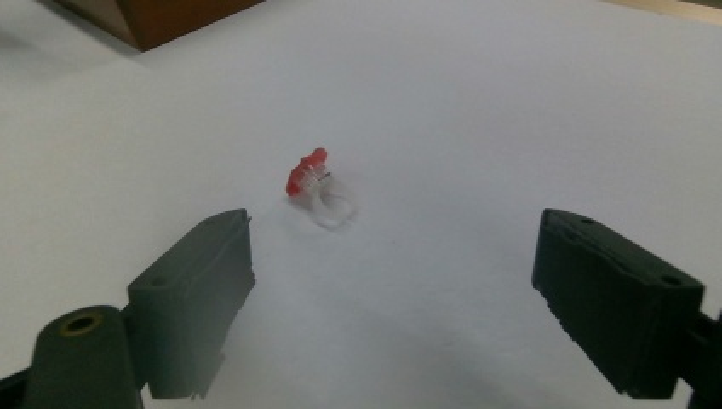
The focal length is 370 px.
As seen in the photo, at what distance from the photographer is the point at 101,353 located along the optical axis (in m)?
0.054

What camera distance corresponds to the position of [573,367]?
0.125 meters

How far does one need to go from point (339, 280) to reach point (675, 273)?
0.107m

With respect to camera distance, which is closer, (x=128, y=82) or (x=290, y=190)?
(x=290, y=190)

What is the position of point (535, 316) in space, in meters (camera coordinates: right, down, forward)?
(0.065, 0.042, 0.137)

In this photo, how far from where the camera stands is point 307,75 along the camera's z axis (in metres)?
0.251

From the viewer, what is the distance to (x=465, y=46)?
26.8cm

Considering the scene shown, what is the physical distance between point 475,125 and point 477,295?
4.16 inches

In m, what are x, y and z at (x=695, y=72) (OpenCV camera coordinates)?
(0.215, -0.084, 0.236)

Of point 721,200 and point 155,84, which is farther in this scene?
point 155,84

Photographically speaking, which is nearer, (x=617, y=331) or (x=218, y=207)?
(x=617, y=331)

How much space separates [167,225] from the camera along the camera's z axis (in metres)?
0.171

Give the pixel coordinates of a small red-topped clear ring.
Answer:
(315, 193)

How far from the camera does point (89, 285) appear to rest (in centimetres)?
15.2

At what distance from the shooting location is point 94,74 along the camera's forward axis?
0.864 ft

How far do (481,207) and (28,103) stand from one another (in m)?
0.291

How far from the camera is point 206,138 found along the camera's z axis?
0.210 m

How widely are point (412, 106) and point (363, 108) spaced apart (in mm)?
30
